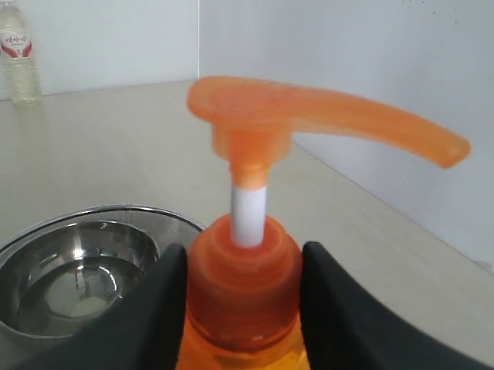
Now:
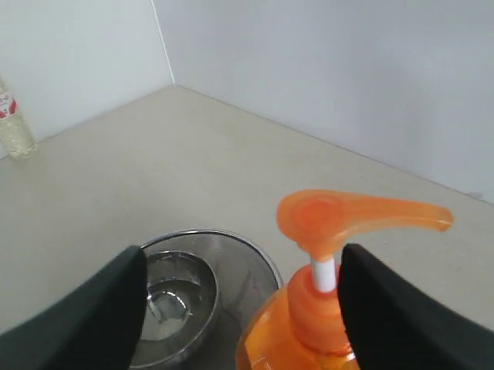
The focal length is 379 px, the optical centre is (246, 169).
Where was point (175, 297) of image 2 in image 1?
[109, 275]
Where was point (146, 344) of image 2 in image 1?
[54, 317]
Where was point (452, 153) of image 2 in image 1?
[469, 209]
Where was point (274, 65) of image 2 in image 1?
[300, 77]
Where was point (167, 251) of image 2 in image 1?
[116, 222]
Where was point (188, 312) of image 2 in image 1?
[118, 295]
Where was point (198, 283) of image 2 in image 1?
[142, 268]
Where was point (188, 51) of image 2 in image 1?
[220, 48]
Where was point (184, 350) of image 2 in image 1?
hidden
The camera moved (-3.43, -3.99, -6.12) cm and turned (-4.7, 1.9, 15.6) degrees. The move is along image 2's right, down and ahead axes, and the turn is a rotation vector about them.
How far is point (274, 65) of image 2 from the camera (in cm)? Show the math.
Same point in image 1: (300, 77)
Lens distortion: small
Corrected for the turn = (300, 77) rotated by (4.7, -1.9, -15.6) degrees = (257, 34)
Shift in y = 34 − 65 = -31 px
Pixels from centre = 34 − 169 = -135 px
Depth = (focal length × move down − pixels from centre × move ahead) ÷ shift = (379 × (-3.99) − (-135) × (-6.12)) ÷ (-31) = (-1512.21 − 826.2) ÷ (-31) = -2338.41 ÷ (-31) = 75.4 cm
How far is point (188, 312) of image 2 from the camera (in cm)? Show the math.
Same point in image 1: (118, 295)
Lens distortion: small
Corrected for the turn = (118, 295) rotated by (4.7, -1.9, -15.6) degrees = (142, 293)
Shift in x = 142 − 188 = -46 px
Pixels from centre = 142 − 246 = -104 px
Depth = (focal length × move right − pixels from centre × move ahead) ÷ shift = (379 × (-3.43) − (-104) × (-6.12)) ÷ (-46) = (-1299.97 − 636.48) ÷ (-46) = -1936.45 ÷ (-46) = 42.1 cm
